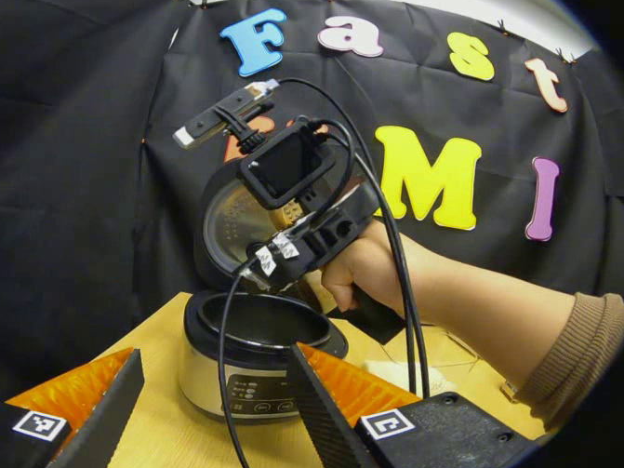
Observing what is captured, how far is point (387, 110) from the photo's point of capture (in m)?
0.793

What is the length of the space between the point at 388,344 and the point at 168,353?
516 mm

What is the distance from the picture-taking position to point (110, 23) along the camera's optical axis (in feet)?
1.789

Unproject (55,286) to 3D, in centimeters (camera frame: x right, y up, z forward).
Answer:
(-71.3, -18.3, 59.3)

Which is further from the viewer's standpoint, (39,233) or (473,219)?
(473,219)

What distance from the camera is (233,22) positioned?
0.849 metres

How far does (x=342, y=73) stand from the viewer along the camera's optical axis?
2.676 feet

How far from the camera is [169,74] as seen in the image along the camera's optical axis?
0.820 m

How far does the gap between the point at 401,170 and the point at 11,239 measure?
1098mm

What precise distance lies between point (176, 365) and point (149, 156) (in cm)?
73.0

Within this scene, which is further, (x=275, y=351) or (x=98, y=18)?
(x=98, y=18)

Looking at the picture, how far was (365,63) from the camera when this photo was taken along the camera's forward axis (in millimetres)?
795

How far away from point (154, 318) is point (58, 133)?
63.8 centimetres

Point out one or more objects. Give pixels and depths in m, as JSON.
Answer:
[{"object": "rice cooker", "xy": [253, 355], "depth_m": 0.281}]

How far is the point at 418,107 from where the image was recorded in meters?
0.775

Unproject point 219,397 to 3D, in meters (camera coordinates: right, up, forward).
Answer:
(-0.085, -0.202, 0.262)

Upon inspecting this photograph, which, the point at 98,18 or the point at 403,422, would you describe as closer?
the point at 403,422

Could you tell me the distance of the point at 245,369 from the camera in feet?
0.854
